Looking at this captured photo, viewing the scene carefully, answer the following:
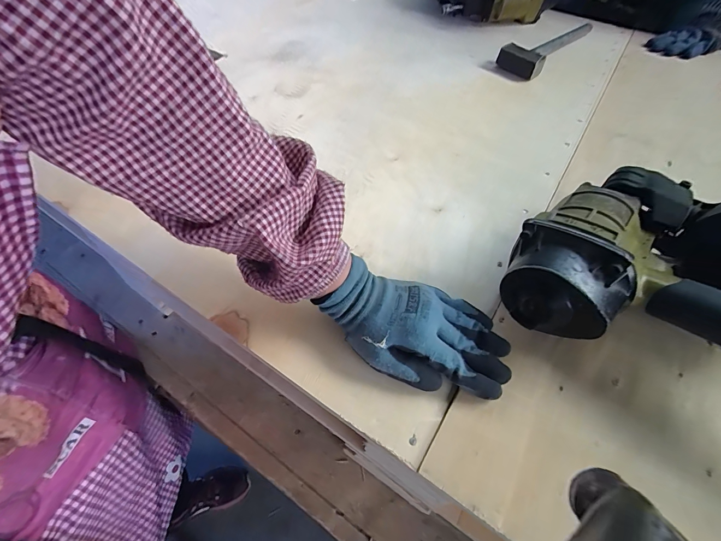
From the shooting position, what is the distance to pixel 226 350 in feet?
1.366

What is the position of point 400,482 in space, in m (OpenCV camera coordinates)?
(0.041, 0.219, 0.351)

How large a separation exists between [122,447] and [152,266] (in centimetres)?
21.7

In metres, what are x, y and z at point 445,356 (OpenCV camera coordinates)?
(0.072, 0.073, 0.289)

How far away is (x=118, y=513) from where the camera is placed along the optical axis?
41.4cm

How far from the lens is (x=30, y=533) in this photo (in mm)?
314

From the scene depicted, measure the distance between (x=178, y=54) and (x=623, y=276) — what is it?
341 millimetres

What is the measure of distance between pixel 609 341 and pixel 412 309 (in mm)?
200

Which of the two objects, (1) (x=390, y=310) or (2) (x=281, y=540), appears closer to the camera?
(1) (x=390, y=310)

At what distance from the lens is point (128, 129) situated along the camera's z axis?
188 mm

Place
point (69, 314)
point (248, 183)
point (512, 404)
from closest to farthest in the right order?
point (248, 183) < point (512, 404) < point (69, 314)

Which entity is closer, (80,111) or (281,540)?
(80,111)

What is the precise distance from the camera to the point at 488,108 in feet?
1.963

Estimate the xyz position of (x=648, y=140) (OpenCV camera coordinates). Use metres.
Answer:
(0.484, -0.218, 0.571)

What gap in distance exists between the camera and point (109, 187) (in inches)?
7.88

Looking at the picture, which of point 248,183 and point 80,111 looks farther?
point 248,183

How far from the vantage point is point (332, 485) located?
1.353 feet

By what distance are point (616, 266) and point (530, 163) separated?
0.285 m

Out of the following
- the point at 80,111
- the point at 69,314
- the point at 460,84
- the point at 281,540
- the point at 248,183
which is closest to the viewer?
the point at 80,111

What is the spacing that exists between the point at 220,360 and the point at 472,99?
24.11 inches

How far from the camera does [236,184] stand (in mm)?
221

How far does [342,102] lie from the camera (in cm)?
55.4

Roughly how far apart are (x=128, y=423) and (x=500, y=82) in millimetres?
800
